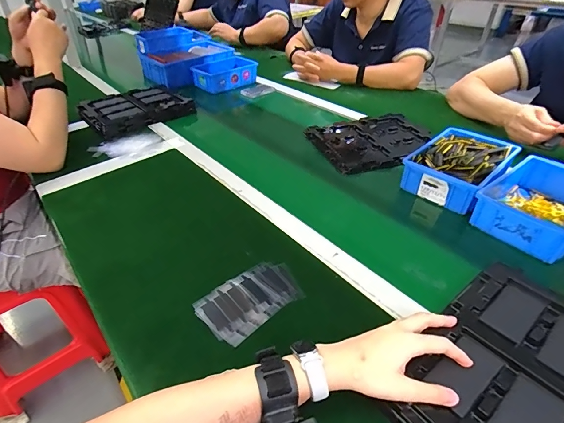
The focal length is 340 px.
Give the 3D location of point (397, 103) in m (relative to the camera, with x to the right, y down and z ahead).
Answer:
(0.355, -0.338, 1.104)

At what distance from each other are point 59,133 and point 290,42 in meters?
1.022

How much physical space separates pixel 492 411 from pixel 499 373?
47 millimetres

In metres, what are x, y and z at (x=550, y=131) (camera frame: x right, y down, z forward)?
(0.529, -0.159, 0.734)

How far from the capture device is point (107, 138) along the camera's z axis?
848mm

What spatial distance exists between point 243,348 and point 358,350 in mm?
142

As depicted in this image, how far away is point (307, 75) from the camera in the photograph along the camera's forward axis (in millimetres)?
1198

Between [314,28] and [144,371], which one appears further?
[314,28]

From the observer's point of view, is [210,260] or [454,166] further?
[454,166]

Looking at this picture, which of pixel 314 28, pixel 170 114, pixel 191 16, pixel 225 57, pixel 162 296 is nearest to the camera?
pixel 162 296

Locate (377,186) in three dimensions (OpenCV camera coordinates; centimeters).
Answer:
(21.2, -5.8, 79.4)

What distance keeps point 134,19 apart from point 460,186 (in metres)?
2.193

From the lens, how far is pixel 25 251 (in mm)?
755

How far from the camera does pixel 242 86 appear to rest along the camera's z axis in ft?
3.844

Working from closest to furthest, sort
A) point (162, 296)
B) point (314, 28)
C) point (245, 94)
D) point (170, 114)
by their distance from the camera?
point (162, 296) → point (170, 114) → point (245, 94) → point (314, 28)

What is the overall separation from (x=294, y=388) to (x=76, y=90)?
142.5 cm

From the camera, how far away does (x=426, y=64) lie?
1187 mm

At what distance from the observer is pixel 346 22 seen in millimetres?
1328

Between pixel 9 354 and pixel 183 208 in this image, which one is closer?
pixel 183 208

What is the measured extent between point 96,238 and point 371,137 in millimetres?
660

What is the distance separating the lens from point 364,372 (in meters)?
0.337

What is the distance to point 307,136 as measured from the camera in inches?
34.32

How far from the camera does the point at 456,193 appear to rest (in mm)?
625
